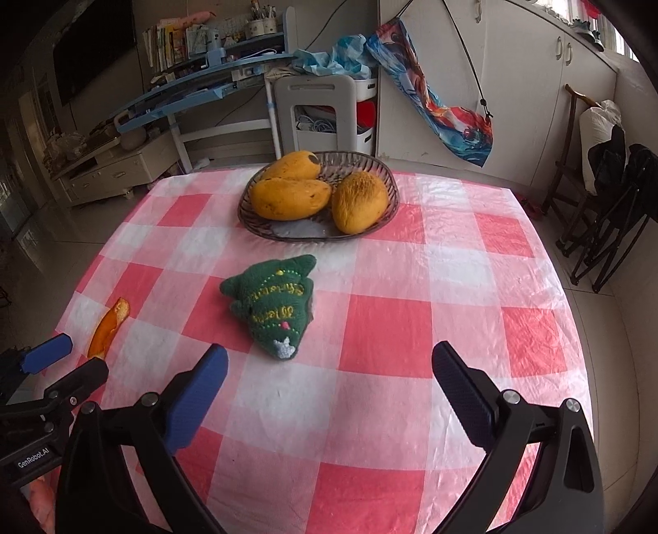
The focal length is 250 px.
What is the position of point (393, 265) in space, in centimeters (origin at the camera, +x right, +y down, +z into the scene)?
(4.8, -0.8, 18.2)

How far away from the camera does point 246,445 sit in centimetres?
10.9

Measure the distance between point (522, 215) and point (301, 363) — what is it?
267 mm

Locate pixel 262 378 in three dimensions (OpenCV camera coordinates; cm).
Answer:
(-3.8, 5.9, 13.5)

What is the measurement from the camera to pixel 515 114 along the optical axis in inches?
25.73

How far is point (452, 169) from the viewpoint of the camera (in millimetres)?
931

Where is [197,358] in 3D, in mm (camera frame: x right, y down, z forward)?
(-85, 53, 142)

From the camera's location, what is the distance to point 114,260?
8.02 inches

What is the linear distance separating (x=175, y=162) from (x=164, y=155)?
0.100 meters

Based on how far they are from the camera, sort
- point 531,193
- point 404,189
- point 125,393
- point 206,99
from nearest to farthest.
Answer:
point 125,393
point 404,189
point 206,99
point 531,193

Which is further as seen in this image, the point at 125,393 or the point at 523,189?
the point at 523,189

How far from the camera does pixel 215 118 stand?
107.2 centimetres

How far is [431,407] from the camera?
11.8 centimetres

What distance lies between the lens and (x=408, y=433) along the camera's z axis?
11.0 cm

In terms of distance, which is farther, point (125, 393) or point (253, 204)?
point (253, 204)

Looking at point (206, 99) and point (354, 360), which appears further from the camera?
point (206, 99)

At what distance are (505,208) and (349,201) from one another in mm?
179

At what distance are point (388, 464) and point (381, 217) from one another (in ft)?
0.570

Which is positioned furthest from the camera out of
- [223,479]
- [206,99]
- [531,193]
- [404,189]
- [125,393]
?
[531,193]

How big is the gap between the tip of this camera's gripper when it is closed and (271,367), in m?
0.040

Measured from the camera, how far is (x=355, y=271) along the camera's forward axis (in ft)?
0.593

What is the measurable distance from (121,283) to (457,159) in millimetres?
1145

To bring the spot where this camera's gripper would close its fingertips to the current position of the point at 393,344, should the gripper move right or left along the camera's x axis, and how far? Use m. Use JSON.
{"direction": "right", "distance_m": 0.038}

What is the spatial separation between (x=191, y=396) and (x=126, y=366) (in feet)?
0.397

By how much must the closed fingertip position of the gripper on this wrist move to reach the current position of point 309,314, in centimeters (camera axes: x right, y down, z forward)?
(-1.2, -1.4, 1.8)

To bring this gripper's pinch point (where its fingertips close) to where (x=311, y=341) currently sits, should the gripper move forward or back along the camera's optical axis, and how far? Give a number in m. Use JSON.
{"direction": "forward", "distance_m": 0.020}

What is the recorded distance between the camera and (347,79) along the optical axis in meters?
0.670
